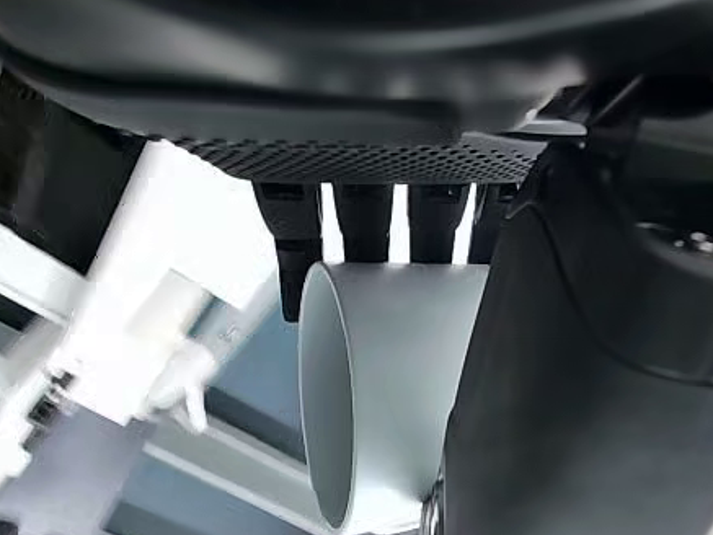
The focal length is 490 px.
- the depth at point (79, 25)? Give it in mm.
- 53 mm
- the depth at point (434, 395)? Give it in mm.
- 132 mm
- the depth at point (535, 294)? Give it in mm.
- 61 mm
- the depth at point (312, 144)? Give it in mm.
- 81 mm
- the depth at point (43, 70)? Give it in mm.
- 59 mm
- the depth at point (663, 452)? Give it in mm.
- 56 mm
